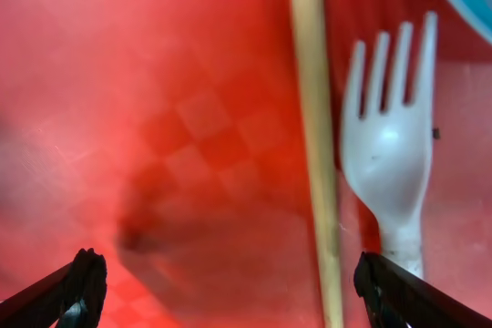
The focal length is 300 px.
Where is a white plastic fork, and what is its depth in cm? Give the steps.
Pixel: (385, 138)
Edges: (340, 141), (431, 145)
Size in pixels = sqrt((431 - 340)^2 + (145 - 141)^2) = 91 px
True size: about 2.6 cm
Depth = focal length * true size / size in pixels = 300 * 2.6 / 91 = 8.6 cm
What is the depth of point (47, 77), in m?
0.079
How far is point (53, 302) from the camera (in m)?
0.070
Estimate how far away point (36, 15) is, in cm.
7.2
